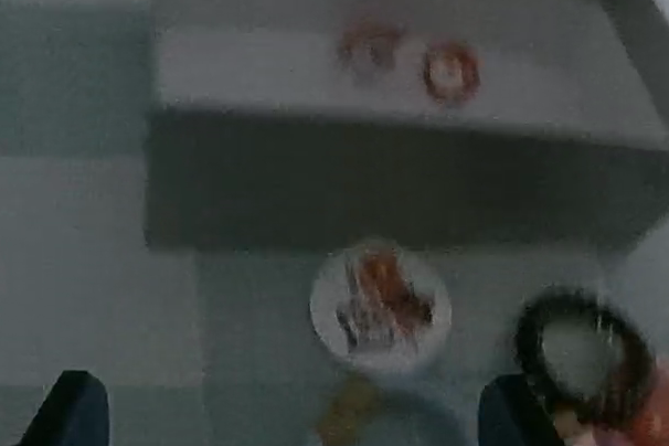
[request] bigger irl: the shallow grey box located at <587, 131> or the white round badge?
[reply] the shallow grey box
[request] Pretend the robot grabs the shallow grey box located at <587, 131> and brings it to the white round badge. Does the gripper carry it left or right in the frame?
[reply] left
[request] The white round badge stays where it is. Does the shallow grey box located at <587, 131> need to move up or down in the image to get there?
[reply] down
